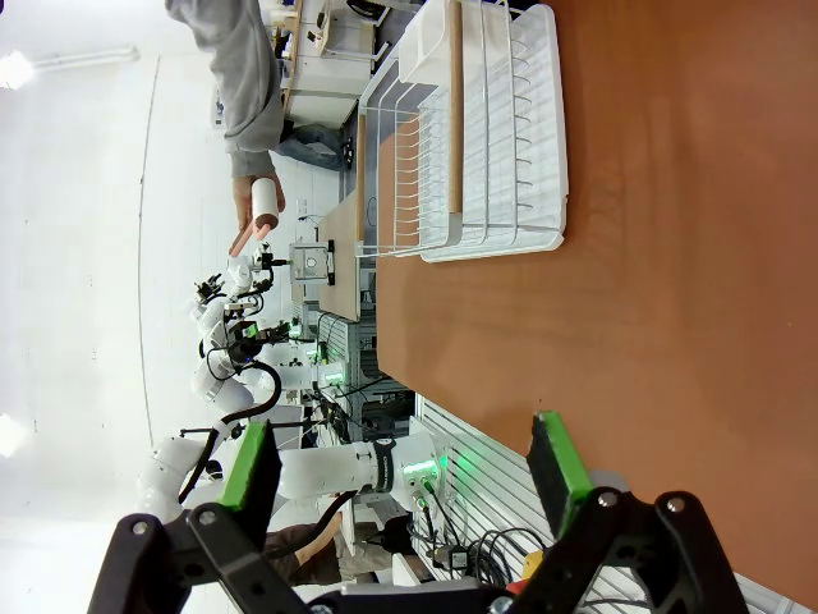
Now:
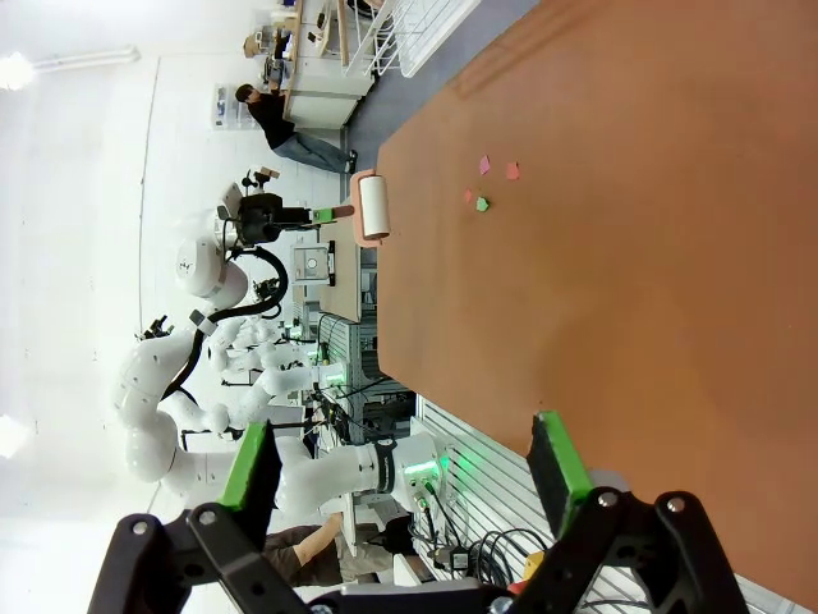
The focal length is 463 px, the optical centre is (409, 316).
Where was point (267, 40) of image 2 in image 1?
[268, 39]
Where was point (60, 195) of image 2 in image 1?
[60, 194]
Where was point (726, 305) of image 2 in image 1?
[724, 306]
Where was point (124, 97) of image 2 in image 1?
[124, 97]
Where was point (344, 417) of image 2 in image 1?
[343, 416]
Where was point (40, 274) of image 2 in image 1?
[39, 273]
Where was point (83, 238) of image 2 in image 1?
[83, 237]
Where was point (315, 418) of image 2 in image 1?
[314, 418]
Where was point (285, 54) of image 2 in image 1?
[285, 53]
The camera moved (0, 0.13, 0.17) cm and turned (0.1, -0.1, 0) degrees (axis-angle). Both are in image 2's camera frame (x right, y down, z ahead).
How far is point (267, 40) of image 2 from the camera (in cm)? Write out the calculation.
In image 1: (268, 39)
Lens distortion: too large to triangulate
Depth by eye ≈ 392.4 cm
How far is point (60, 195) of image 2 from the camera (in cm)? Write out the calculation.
In image 1: (60, 194)
Lens distortion: too large to triangulate
Depth by eye ≈ 354.2 cm
